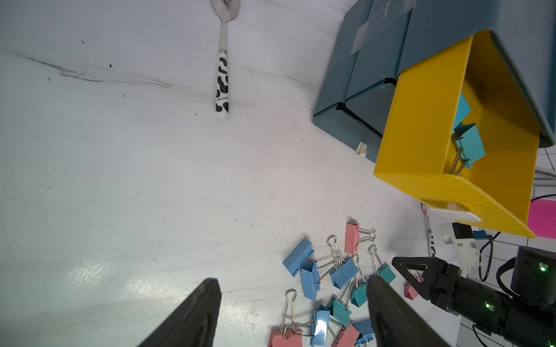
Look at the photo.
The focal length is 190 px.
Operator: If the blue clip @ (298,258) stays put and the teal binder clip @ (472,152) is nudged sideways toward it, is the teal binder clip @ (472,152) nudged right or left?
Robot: left
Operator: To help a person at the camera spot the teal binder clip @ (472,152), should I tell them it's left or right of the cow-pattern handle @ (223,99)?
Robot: right
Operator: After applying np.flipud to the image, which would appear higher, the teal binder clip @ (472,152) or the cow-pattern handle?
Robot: the teal binder clip
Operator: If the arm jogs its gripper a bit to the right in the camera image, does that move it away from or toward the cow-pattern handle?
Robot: away from
